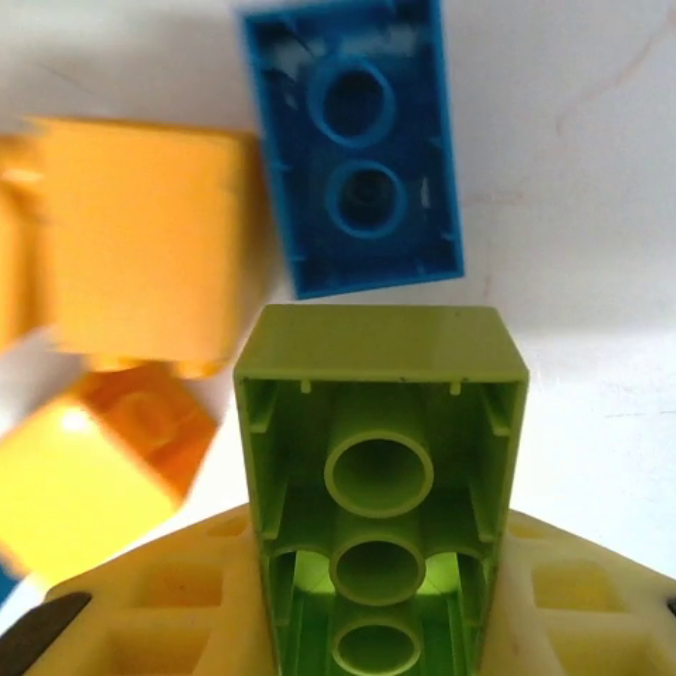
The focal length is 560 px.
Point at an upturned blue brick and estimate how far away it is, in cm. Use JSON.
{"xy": [352, 162], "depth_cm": 9.5}
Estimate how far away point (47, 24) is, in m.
0.105
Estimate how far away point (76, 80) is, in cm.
10.9
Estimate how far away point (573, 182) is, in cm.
11.8
